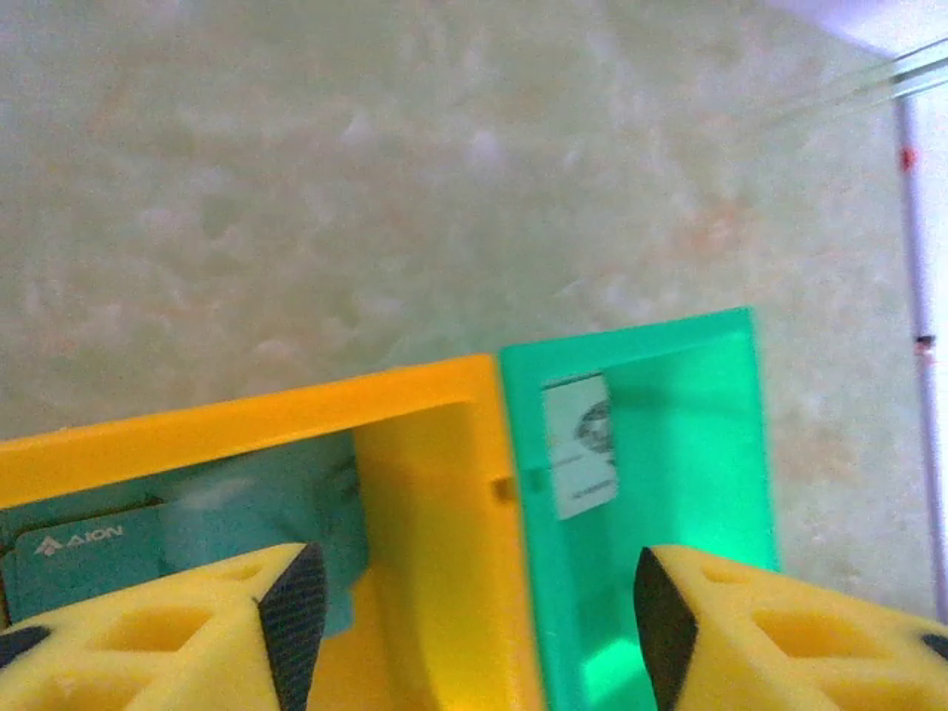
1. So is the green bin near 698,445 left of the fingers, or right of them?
right
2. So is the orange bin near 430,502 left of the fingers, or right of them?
left
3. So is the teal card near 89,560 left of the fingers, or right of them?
left
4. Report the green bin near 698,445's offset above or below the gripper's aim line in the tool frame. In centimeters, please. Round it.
7 down
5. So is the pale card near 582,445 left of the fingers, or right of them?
right
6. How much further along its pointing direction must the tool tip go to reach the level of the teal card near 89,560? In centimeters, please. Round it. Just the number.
3
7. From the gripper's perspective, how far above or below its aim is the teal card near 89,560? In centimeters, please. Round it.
5 down
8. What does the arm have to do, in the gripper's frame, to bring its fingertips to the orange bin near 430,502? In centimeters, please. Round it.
1 left, 4 down and 5 forward
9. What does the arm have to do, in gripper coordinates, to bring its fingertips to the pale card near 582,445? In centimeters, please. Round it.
4 right, 8 down and 13 forward
